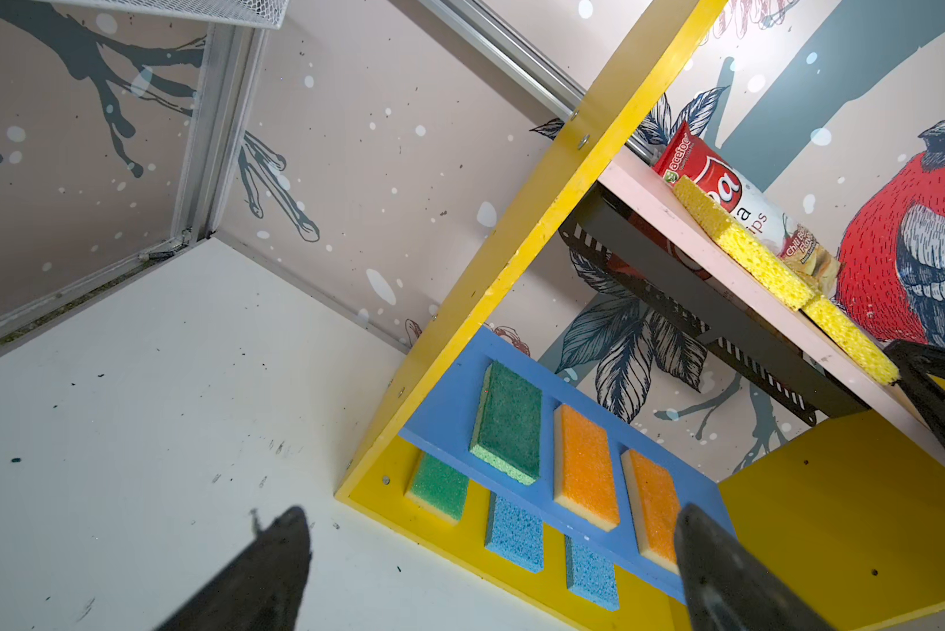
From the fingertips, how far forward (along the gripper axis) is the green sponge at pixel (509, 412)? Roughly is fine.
26 cm

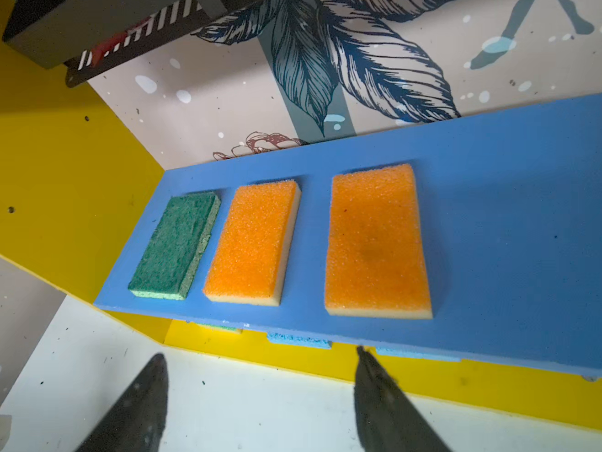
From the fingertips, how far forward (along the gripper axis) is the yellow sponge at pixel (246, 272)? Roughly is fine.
15 cm

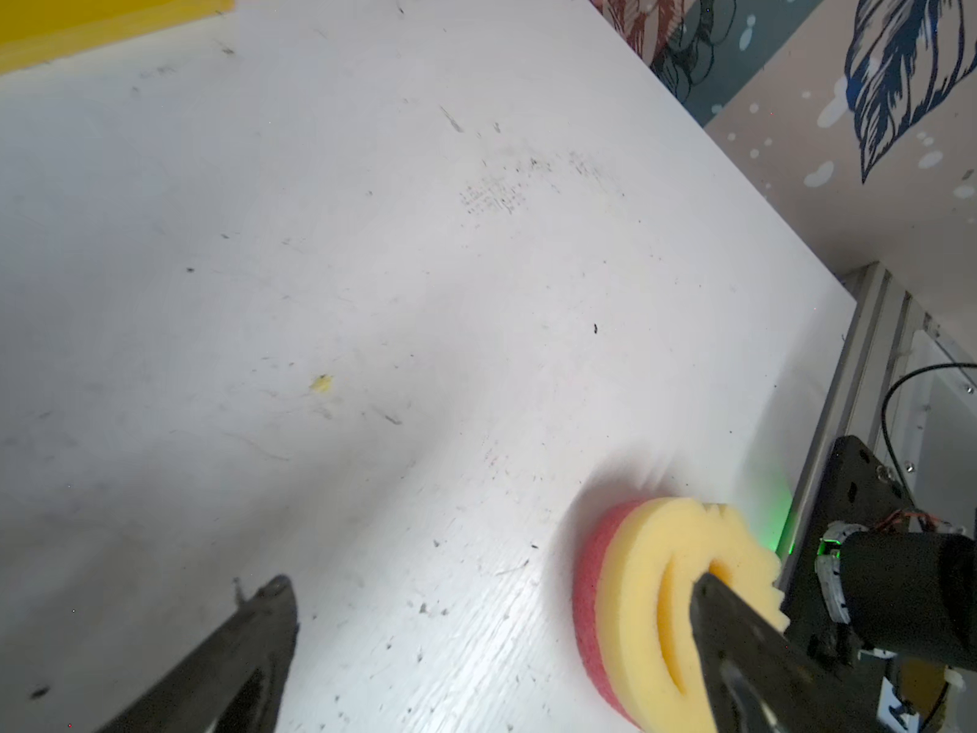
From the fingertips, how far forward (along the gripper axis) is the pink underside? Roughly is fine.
8 cm

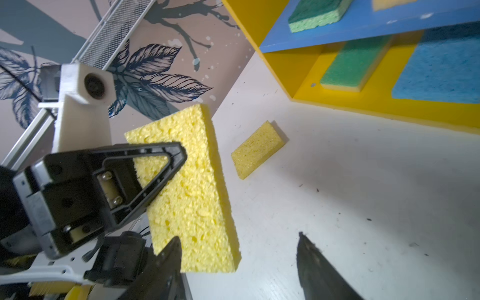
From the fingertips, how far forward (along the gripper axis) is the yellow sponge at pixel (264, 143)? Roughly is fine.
27 cm

